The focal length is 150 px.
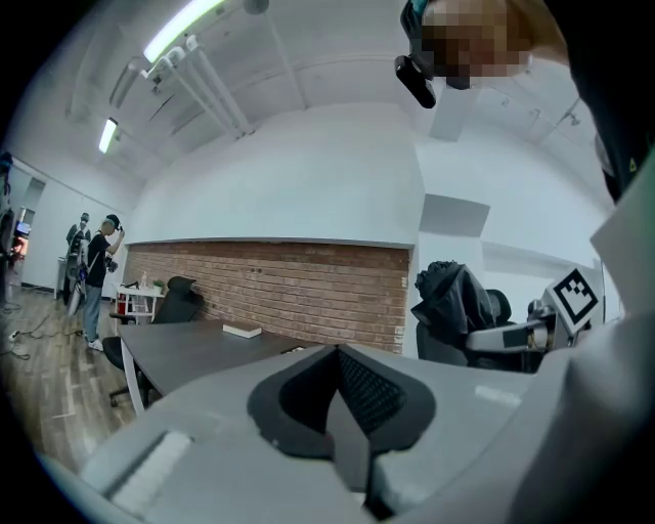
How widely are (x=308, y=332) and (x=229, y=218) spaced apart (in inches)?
41.82

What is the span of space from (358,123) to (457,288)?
5.144 ft

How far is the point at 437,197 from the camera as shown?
24.85 inches

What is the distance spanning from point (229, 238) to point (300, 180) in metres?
0.712

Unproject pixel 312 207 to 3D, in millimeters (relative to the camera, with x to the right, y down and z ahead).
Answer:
(-113, -372, 967)

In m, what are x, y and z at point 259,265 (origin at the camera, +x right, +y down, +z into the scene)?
(-0.532, 0.010, 1.104)

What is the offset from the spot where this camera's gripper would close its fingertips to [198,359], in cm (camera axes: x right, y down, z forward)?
(-52.5, 32.2, 32.7)

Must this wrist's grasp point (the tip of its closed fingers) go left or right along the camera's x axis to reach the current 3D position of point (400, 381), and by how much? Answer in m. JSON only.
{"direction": "right", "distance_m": 0.024}

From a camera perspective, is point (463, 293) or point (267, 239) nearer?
point (463, 293)

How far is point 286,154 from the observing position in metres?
1.134

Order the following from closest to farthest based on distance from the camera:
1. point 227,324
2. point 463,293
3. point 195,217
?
point 463,293, point 227,324, point 195,217

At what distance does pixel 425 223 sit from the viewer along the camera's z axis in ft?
2.407

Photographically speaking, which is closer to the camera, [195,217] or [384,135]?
[384,135]

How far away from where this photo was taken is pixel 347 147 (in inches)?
40.35

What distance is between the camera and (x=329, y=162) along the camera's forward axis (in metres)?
1.024

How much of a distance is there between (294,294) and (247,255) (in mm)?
516

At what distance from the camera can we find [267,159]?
3.819 ft

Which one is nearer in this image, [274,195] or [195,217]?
[274,195]

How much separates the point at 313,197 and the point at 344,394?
105.2 cm

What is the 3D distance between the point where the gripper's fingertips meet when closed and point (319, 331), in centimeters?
90.8

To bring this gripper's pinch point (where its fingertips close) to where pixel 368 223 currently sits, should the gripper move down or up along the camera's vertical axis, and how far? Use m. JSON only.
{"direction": "up", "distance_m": 0.293}

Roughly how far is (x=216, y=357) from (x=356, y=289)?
2.682ft

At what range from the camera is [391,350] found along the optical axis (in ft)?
2.726

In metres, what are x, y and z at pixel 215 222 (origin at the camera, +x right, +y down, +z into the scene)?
(-0.980, -0.357, 1.122)

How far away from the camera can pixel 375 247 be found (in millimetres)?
979

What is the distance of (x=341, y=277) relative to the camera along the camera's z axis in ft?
3.219

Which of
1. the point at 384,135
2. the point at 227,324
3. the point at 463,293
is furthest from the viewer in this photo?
the point at 384,135
